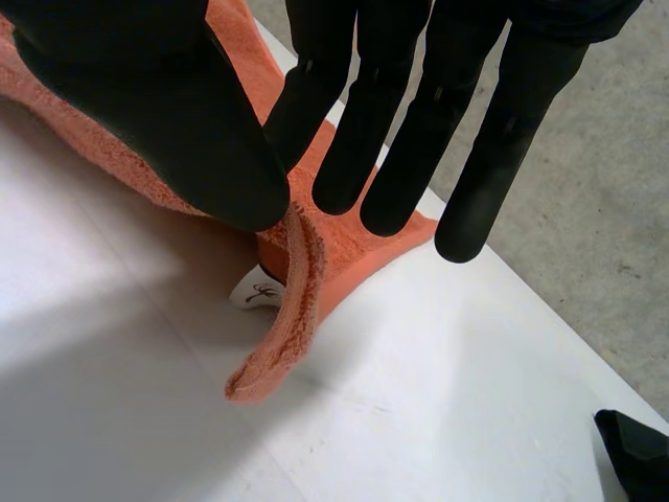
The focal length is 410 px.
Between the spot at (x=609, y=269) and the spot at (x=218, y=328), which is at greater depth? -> The spot at (x=609, y=269) is farther.
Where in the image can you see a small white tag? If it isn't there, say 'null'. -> (x=255, y=291)
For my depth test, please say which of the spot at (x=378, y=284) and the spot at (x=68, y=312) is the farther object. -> The spot at (x=378, y=284) is further.
